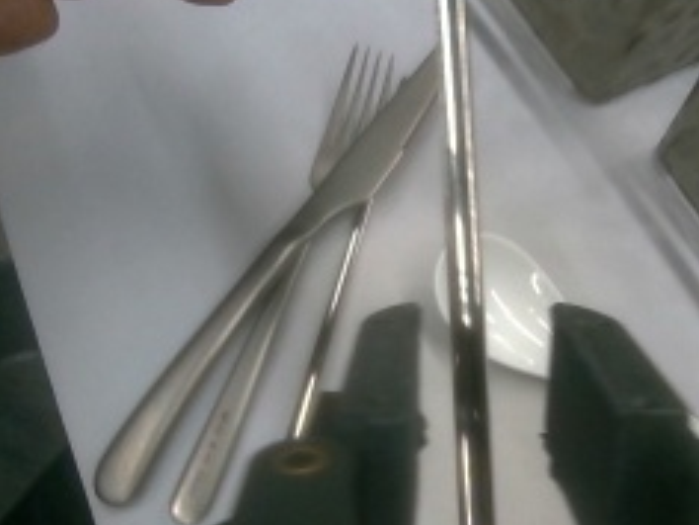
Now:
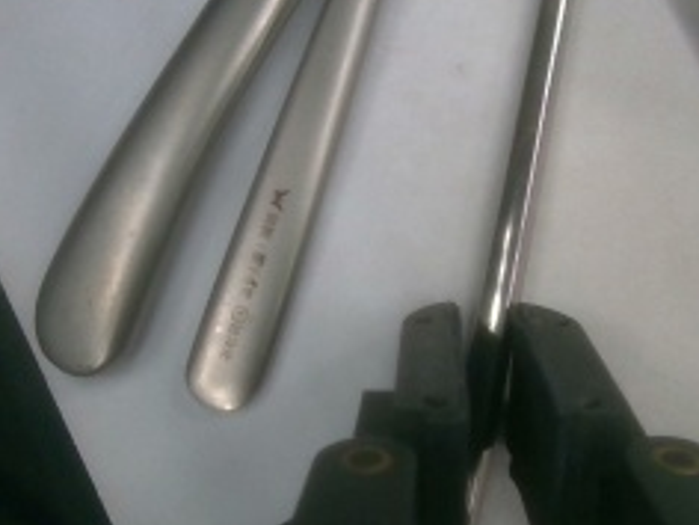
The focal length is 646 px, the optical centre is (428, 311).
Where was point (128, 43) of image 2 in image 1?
[158, 340]
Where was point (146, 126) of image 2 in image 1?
[165, 379]
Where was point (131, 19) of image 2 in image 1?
[161, 330]
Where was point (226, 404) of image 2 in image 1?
[187, 522]
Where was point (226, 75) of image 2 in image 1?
[206, 357]
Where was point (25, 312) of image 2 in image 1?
[87, 472]
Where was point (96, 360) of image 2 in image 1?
[124, 498]
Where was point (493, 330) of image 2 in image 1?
hidden
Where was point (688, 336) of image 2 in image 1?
[430, 483]
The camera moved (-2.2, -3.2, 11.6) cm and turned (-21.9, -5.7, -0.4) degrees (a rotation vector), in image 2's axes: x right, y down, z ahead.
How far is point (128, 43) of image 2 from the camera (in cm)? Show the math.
Same point in image 1: (158, 340)
Lens distortion: small
Without the rotation = (158, 340) rotated by (21.9, 5.7, 0.4) degrees = (219, 86)
Shift in x = 219 - 128 = 91 px
Pixels from centre = 219 - 428 = -209 px
Depth = (focal length * move right - pixels from centre * move ahead) / shift = (646 * (-2.2) - (-209) * 11.6) / 91 = (-1421.2 - (-2424.4)) / 91 = 1003.2 / 91 = 11.0 cm
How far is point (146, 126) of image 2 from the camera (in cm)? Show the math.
Same point in image 1: (165, 379)
Lens distortion: small
Without the rotation = (165, 379) rotated by (21.9, 5.7, 0.4) degrees = (231, 127)
Shift in x = 231 - 146 = 85 px
Pixels from centre = 231 - 428 = -197 px
Depth = (focal length * move right - pixels from centre * move ahead) / shift = (646 * (-2.2) - (-197) * 11.6) / 85 = (-1421.2 - (-2285.2)) / 85 = 864 / 85 = 10.2 cm
